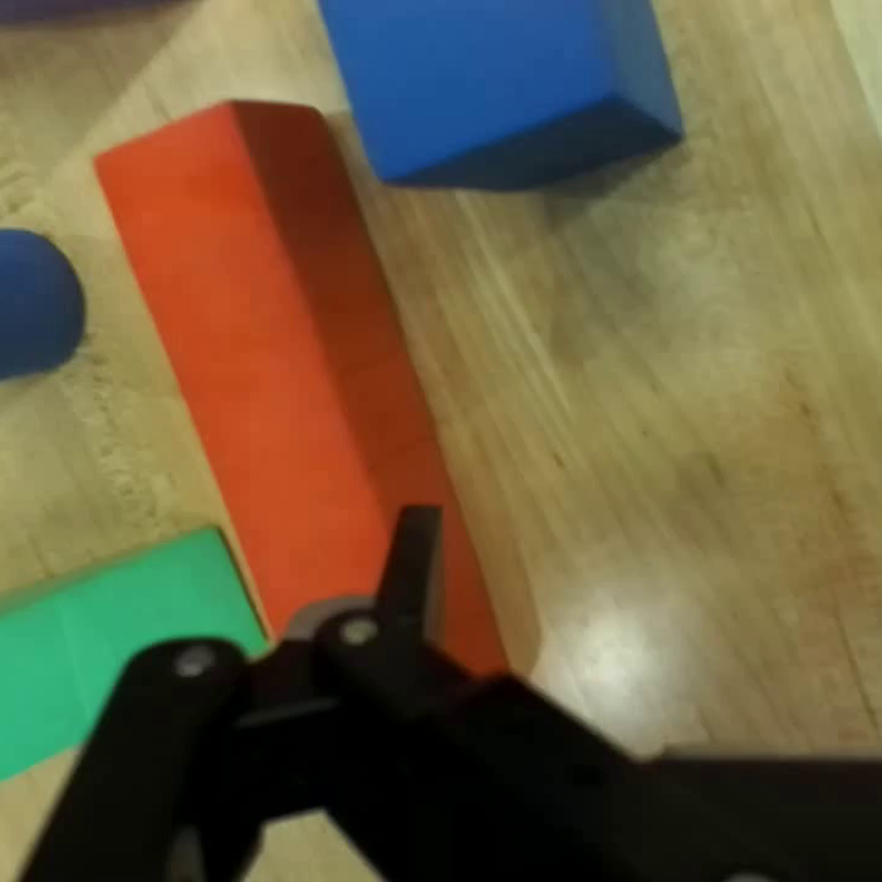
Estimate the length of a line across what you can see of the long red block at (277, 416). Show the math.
Actual size ≈ 5.1 cm
Edges: (202, 444), (414, 368)
Apparent size = √((414 − 202)² + (444 − 368)²) = 225 px
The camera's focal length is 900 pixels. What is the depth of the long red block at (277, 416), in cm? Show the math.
Distance = focal length × actual size ÷ apparent size = 900 × 5.1 ÷ 225 = 20.4 cm
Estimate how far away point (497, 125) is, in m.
0.126
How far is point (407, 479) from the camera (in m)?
0.202
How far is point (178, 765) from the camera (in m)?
0.088
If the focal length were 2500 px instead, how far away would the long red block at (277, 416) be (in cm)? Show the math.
Distance = focal length × actual size ÷ apparent size = 2500 × 5.1 ÷ 225 = 56.7 cm
